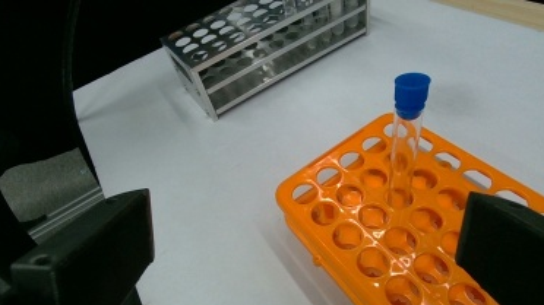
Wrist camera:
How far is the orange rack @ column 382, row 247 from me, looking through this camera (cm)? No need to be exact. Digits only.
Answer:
19
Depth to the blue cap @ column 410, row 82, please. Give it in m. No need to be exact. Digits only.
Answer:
0.15
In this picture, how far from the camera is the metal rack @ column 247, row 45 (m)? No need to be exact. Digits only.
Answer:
0.36
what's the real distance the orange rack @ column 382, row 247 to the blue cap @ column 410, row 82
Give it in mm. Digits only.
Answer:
95
